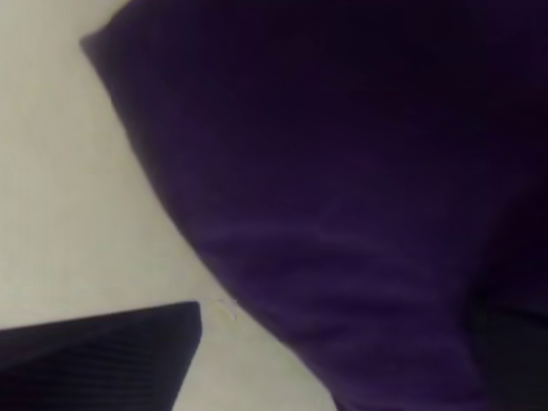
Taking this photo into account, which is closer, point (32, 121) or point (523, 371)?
point (523, 371)

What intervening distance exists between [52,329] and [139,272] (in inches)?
4.89

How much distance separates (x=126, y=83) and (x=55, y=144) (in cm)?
4.8

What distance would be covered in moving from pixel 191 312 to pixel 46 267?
0.378ft

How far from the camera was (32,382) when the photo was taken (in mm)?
53

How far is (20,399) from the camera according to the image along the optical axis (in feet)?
0.162

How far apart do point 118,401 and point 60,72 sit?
0.652 feet

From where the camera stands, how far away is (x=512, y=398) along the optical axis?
0.078m

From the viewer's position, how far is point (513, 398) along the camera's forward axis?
7.8 cm

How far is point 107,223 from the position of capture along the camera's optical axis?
19.8 cm

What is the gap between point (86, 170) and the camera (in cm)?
20.4

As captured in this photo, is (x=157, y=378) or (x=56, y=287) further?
(x=56, y=287)

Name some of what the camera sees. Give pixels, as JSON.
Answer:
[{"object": "dark cloth", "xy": [547, 102]}]

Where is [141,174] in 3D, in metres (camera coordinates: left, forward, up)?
(0.062, 0.206, 0.014)

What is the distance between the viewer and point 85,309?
186 millimetres

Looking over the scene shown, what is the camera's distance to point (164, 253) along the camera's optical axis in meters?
0.196

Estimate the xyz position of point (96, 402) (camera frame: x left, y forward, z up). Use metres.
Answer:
(0.031, 0.068, -0.033)

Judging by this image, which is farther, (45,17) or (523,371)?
(45,17)
